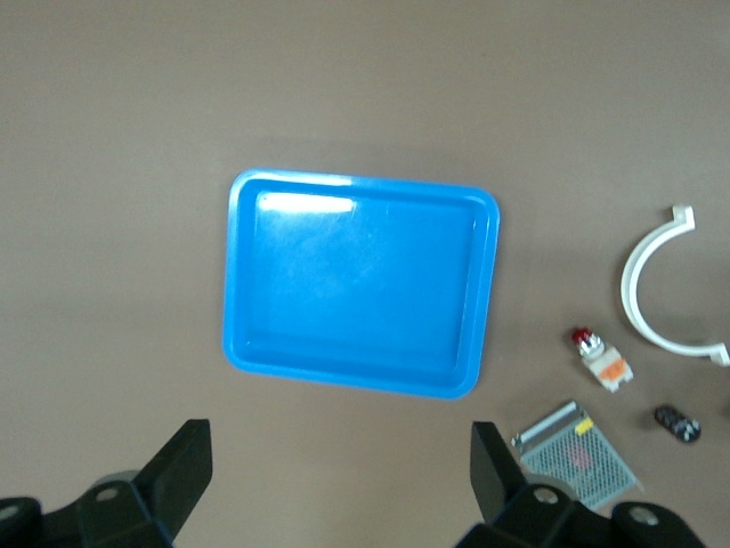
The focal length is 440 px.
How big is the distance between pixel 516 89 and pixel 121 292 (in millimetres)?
579

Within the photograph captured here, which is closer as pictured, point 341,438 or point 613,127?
point 613,127

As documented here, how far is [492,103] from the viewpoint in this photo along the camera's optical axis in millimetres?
528

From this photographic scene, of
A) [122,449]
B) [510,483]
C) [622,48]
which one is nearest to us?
[510,483]

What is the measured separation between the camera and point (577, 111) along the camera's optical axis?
52.1 cm

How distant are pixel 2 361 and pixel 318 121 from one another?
1.886 feet

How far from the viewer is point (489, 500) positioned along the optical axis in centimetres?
12.5

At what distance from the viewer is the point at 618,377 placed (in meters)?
0.53

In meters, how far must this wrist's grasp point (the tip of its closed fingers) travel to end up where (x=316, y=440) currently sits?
0.48

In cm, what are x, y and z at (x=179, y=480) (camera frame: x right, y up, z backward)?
(-5.4, -5.8, -12.6)

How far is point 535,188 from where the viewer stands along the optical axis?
1.762 feet

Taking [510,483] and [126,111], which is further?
[126,111]

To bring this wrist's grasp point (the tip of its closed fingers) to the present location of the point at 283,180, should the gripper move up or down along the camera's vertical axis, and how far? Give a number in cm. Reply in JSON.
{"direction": "up", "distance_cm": 18.2}

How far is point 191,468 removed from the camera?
13.5 cm

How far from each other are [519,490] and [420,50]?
53.0cm

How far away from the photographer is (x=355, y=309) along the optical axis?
580 mm

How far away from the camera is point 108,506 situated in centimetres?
10.1

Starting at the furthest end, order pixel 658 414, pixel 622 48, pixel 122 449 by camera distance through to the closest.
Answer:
pixel 122 449, pixel 658 414, pixel 622 48

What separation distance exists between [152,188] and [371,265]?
308 mm

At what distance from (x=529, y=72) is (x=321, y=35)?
25.5 cm

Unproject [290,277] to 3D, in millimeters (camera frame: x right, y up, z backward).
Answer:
(-103, 1, -583)

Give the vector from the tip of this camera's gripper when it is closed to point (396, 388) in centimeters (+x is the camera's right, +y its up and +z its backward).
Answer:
(4.6, -7.8, -39.9)

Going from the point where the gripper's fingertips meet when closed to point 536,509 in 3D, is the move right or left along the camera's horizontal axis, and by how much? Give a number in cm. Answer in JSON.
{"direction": "right", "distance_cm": 4.9}

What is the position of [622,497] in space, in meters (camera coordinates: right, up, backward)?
(0.337, -0.290, -0.581)

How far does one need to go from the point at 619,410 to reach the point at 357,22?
587 mm

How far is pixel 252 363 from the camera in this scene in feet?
1.90

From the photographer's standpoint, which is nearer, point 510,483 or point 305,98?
point 510,483
